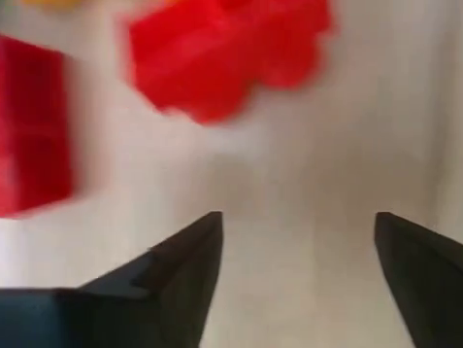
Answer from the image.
Prompt: Is the red block near (15, 174) located at the right of the gripper, in this picture? Answer yes or no.
Response: No

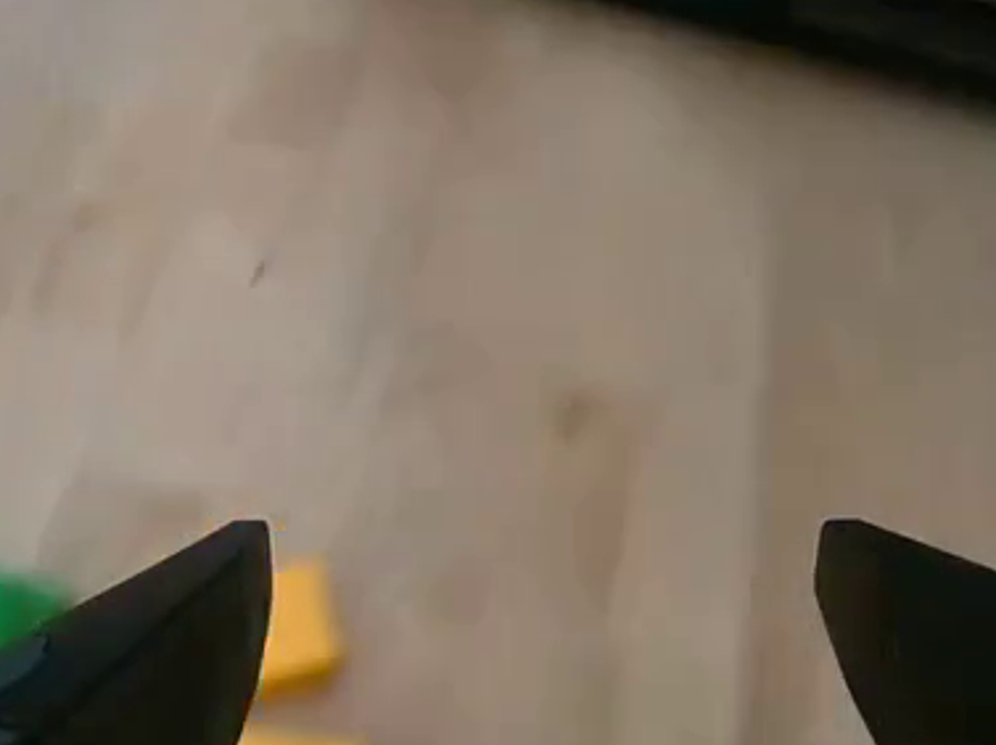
Prompt: Is the yellow block near (305, 648) located at the right of the gripper, in this picture? Answer yes or no.
Response: No

